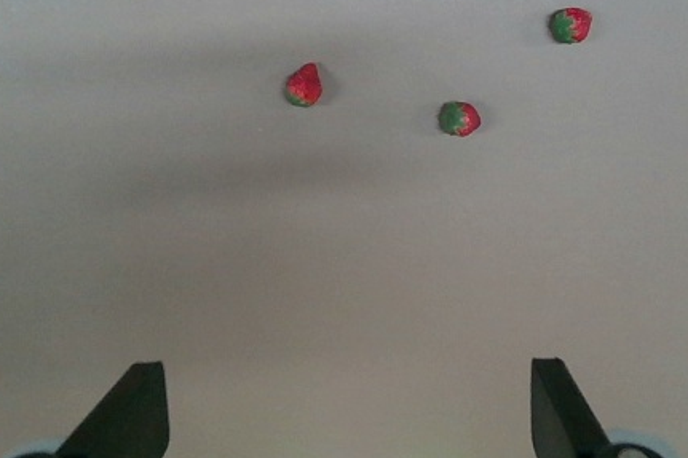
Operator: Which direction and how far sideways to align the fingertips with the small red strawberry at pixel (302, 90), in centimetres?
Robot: Close to 6.3 centimetres to the left.
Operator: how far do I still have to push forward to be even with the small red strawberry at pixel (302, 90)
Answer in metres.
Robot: Approx. 0.393 metres.
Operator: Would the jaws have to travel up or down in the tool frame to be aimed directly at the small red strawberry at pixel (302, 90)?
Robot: It's up in the gripper's frame.
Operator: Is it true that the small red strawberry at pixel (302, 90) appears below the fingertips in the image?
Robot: No.
